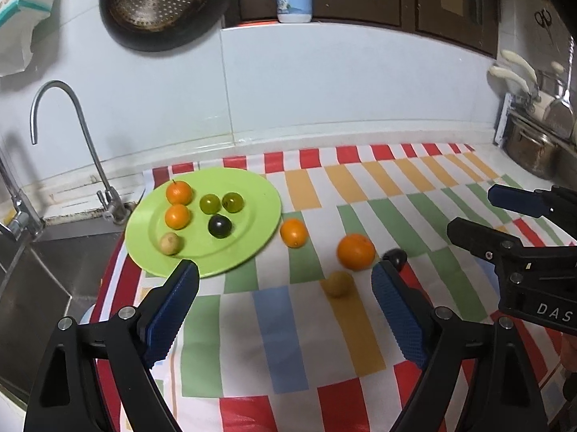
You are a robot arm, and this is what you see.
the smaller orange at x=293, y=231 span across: 30 millimeters.
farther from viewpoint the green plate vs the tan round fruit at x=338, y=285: The green plate.
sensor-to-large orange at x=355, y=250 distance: 235 millimeters.
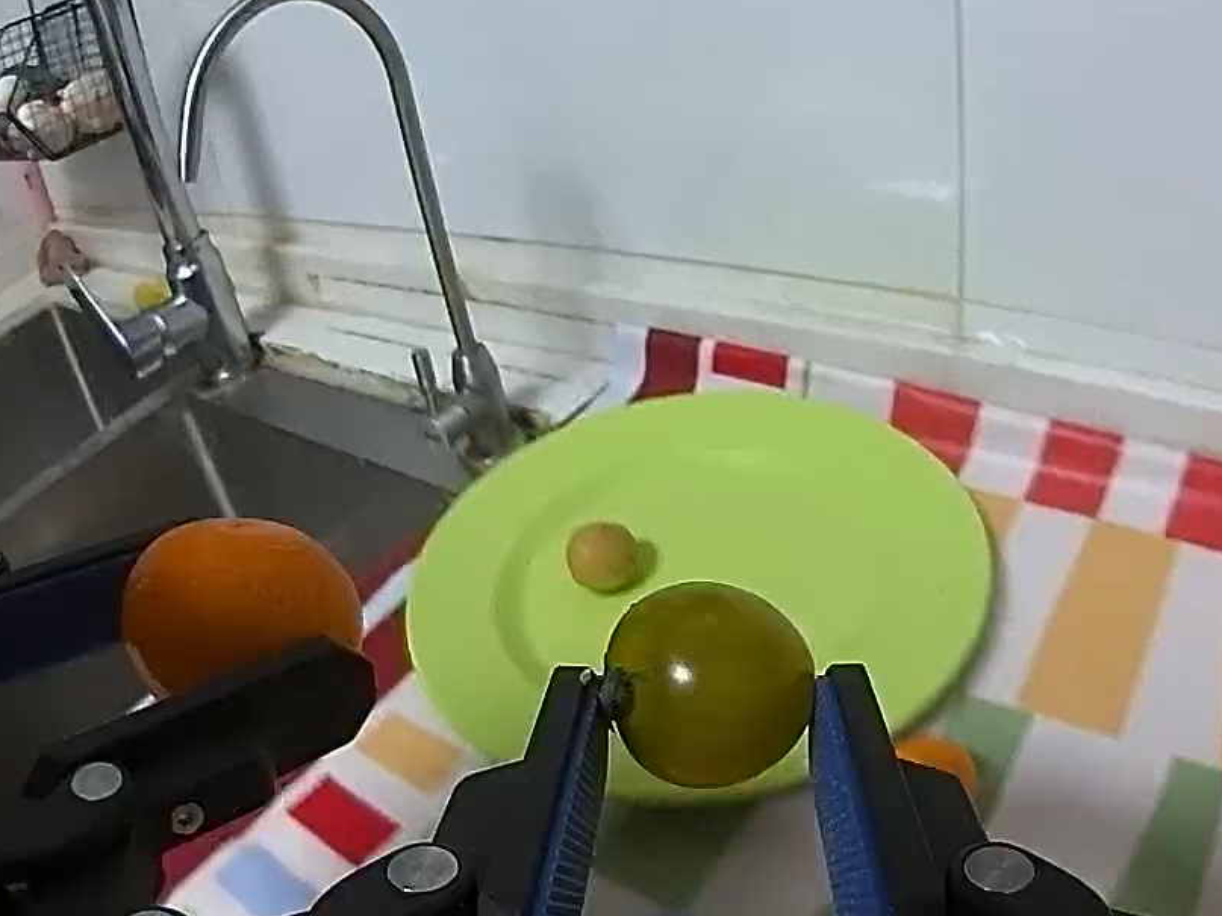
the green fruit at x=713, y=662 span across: 24 millimeters.
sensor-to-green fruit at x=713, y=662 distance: 114 millimeters.
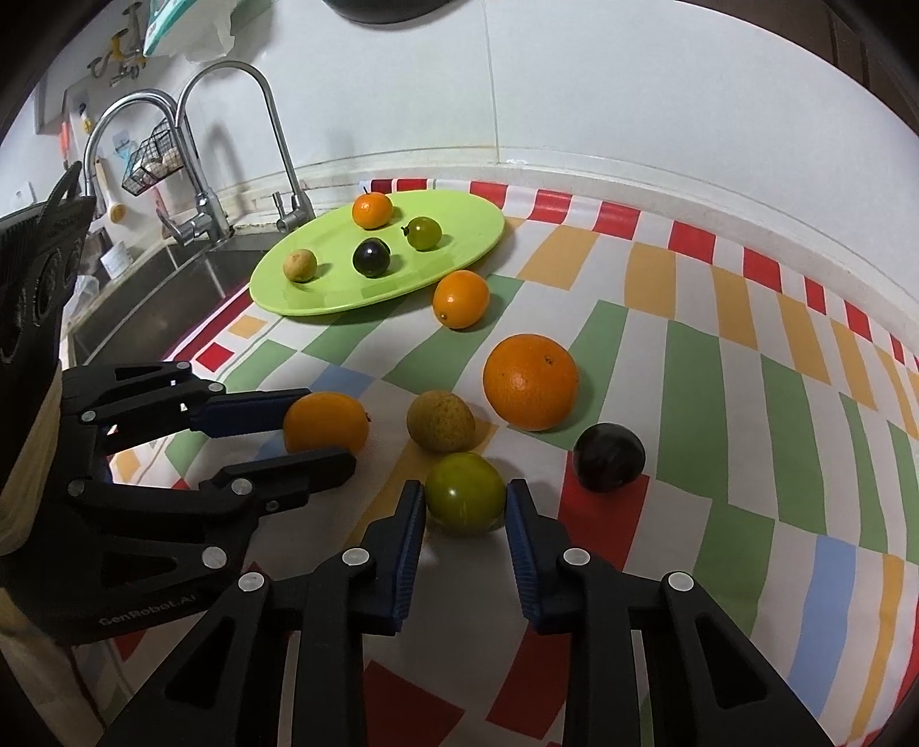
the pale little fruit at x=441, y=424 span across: 28 millimeters.
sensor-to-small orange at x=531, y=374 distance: 133 millimeters.
